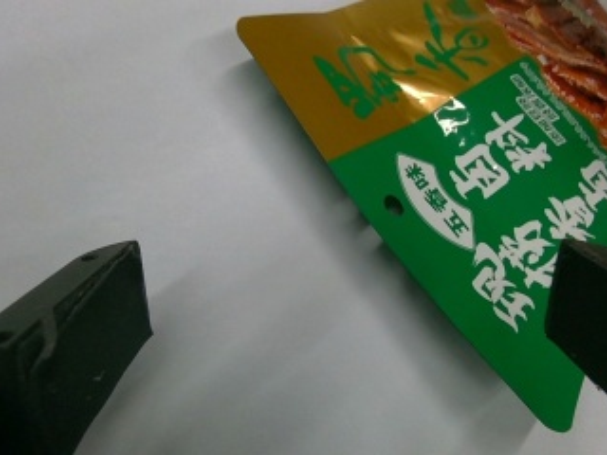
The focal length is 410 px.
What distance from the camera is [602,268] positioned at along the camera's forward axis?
0.07 meters

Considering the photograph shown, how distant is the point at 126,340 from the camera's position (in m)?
0.08

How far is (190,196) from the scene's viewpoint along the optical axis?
13.2 centimetres

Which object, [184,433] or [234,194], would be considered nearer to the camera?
[184,433]

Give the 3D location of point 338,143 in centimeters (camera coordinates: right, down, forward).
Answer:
(1.2, -2.9, 14.3)

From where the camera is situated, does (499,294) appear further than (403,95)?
No

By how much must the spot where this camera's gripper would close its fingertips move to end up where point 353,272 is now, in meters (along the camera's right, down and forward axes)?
(0.007, 0.007, 0.025)

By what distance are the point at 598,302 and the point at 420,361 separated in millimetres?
68

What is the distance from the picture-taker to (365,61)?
165mm

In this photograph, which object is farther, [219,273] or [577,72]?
[577,72]

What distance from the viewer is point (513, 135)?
17.5 cm

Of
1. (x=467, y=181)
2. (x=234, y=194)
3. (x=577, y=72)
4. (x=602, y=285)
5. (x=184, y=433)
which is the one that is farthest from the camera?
(x=577, y=72)

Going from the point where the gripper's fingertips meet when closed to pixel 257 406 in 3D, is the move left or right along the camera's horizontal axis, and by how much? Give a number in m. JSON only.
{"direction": "left", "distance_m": 0.023}

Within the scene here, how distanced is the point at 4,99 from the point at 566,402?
202mm

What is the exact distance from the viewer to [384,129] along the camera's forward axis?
156 mm

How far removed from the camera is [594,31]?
0.22 meters

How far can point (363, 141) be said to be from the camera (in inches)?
5.83

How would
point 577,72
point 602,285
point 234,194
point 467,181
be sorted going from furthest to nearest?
point 577,72, point 467,181, point 234,194, point 602,285

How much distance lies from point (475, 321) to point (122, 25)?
6.32 inches

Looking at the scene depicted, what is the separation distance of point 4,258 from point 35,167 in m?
0.03

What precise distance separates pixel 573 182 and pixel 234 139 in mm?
147

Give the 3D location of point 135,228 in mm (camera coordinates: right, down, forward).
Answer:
(-50, 0, 123)

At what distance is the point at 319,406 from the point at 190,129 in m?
0.10

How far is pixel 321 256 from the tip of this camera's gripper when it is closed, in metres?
0.02

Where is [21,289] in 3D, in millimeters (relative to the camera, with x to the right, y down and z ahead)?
(-74, 16, 108)

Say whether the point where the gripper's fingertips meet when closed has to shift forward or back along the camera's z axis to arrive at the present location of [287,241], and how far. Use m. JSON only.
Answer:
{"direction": "forward", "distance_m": 0.022}

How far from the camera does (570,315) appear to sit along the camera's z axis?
0.08 metres
